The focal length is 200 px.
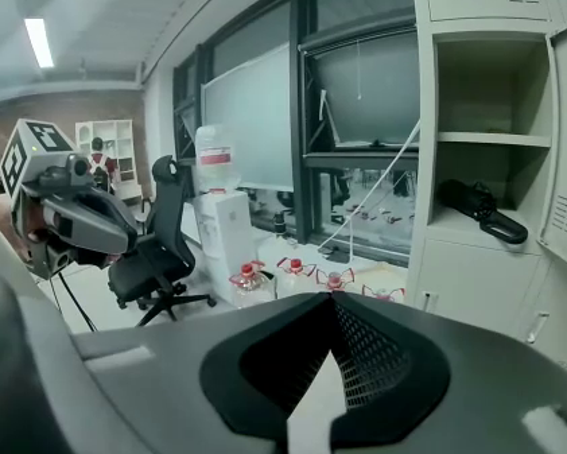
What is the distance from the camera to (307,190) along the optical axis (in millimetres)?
1536

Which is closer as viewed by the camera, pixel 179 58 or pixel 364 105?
pixel 364 105

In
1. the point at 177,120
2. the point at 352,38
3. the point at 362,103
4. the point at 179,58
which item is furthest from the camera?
the point at 177,120

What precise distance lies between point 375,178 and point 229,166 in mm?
1008

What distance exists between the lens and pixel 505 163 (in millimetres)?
414

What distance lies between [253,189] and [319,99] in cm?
110.7

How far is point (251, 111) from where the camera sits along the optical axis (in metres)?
1.77

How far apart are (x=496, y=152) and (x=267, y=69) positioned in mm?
1814

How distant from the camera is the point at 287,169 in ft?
5.35

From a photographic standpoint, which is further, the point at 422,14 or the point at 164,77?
the point at 164,77

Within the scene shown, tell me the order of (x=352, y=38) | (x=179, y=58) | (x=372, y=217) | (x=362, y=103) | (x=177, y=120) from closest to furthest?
(x=352, y=38) → (x=362, y=103) → (x=372, y=217) → (x=179, y=58) → (x=177, y=120)

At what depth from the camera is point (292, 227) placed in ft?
5.78

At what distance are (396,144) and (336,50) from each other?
815 mm

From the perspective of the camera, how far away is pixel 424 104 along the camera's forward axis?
0.29m

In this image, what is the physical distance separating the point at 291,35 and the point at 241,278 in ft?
5.48

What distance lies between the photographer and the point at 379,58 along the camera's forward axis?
3.045 ft

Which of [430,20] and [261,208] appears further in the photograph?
[261,208]

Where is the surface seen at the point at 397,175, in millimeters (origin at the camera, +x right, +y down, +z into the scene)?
(738, -325, 1152)

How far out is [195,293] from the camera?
1.81m

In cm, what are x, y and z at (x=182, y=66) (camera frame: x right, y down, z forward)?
(-181.2, -250.2, 270.0)

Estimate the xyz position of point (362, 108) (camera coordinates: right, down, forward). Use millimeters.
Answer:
(525, -822, 1183)

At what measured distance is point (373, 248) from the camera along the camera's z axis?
1.32 meters

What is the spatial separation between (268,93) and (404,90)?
1.13 meters
